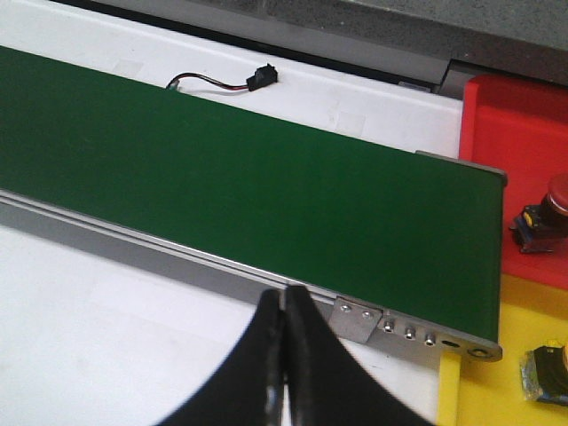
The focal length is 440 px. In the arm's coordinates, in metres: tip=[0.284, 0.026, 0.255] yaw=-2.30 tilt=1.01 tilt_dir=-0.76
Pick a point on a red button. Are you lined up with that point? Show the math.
Red button: pixel (559, 182)
Spot straight below the gripper: below the picture
Gap right in the picture ≈ 0.228 m
Gap up in the picture ≈ 0.183 m
Picture right, in the arm's axes = (cos(yaw), sin(yaw)) = (cos(-2.30), sin(-2.30)) = (-0.666, -0.746)
Picture up, in the arm's axes = (-sin(yaw), cos(yaw)) = (0.746, -0.666)
Move = gap right · picture right + gap up · picture up = 0.228 · (-0.666, -0.746) + 0.183 · (0.746, -0.666) = (-0.015, -0.292) m
Goal = tip + move = (0.284, 0.026) + (-0.015, -0.292) = (0.269, -0.266) m
Distance to move = √((-0.015)² + (-0.292)²) = 0.292 m
Lined up (within 0.02 m)? 0.292 ≥ 0.02, so no
